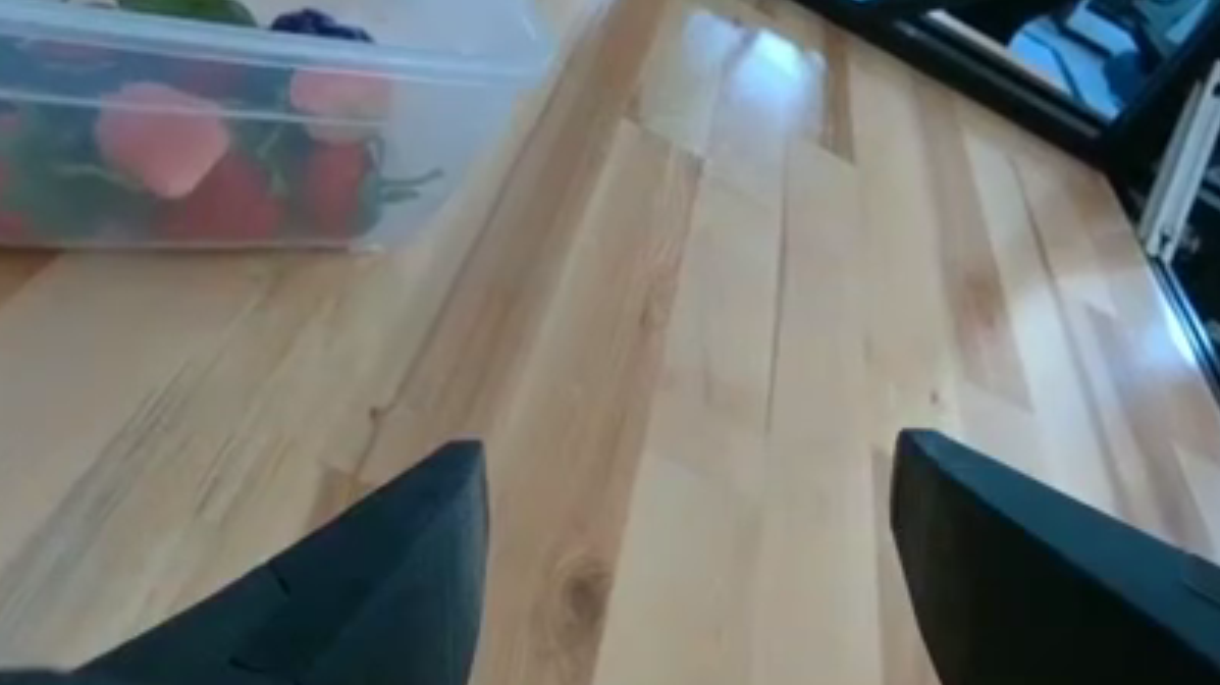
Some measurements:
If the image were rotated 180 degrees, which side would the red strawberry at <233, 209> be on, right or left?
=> right
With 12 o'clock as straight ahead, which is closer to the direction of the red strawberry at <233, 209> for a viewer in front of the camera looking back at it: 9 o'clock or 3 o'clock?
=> 3 o'clock
